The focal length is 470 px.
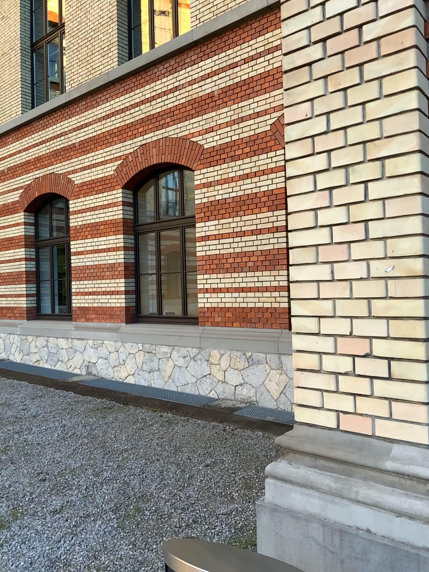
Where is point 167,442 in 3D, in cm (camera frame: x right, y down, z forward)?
(-46, 163, 476)

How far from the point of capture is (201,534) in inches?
120

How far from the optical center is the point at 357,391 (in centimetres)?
172

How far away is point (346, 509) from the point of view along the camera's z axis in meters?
1.64

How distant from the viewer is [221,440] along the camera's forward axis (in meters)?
4.80

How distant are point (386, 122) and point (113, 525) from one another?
120 inches

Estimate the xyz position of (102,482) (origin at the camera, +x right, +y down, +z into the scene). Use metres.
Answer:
(-0.91, 1.67, 3.91)

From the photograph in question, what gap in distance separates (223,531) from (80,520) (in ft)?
3.37

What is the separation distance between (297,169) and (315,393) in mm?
878

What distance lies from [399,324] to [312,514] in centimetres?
75

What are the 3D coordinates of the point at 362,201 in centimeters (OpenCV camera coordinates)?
(53, -28, 171)

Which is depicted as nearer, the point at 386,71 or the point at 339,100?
the point at 386,71

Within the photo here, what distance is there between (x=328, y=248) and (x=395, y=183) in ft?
1.08

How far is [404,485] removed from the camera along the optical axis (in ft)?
5.16

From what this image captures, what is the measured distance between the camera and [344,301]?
1760 mm

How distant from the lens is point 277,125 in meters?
2.43

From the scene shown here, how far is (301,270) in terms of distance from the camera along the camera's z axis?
1.87 meters

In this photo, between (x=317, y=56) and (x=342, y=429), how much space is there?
4.63ft

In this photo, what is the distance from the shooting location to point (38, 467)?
4.25 m
